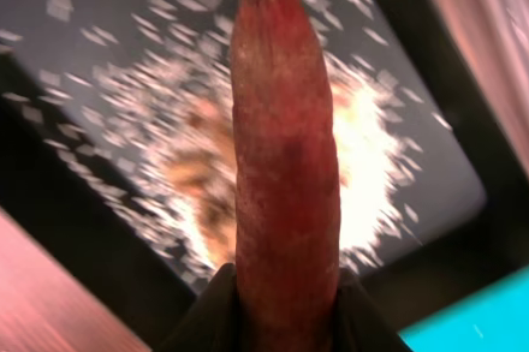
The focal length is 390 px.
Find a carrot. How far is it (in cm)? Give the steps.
Pixel: (289, 206)
Endpoints: (236, 152), (335, 149)
Size in pixels = sqrt((335 - 236)^2 + (152 - 149)^2) = 99 px
Real size: about 1.8 cm
Distance from the camera = focal length * real size / size in pixels = 390 * 1.8 / 99 = 7.1 cm
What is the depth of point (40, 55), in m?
0.178
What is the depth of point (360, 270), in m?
0.217
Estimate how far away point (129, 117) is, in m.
0.187
